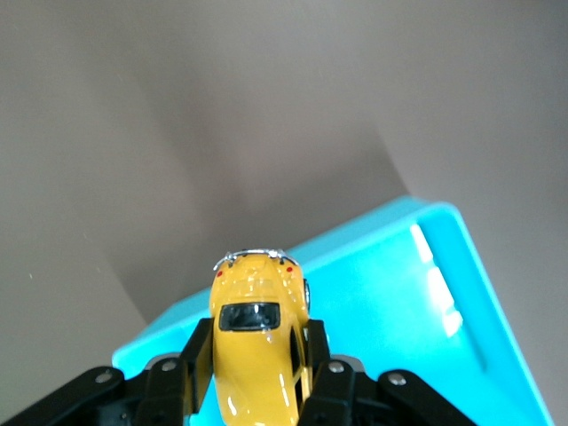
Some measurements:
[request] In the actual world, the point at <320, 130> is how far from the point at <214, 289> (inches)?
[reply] 8.9 in
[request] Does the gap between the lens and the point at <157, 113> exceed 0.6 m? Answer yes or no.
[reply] no
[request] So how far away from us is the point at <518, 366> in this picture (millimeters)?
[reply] 289 mm
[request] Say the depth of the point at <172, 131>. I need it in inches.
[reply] 13.9 in
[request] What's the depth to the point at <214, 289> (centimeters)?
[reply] 15.9 cm
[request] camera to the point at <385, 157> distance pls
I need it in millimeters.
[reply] 341 mm
